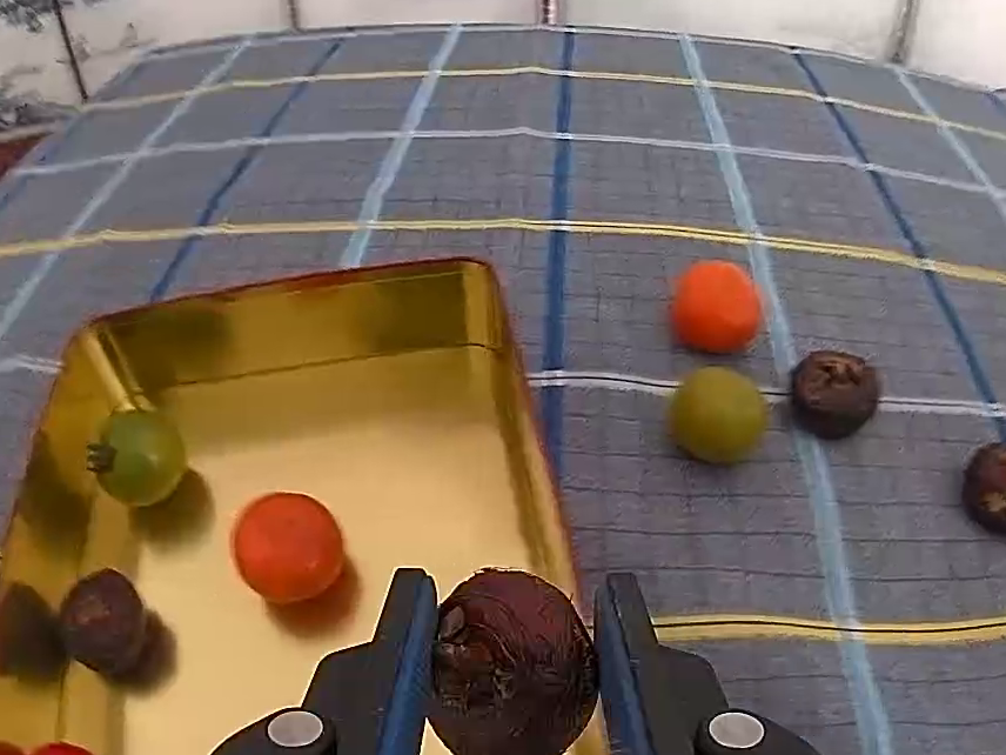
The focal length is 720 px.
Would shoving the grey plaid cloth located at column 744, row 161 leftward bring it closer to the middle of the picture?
yes

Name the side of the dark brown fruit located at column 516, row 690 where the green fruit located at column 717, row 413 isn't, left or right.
left

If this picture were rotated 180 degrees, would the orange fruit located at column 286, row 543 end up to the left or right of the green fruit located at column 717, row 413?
right

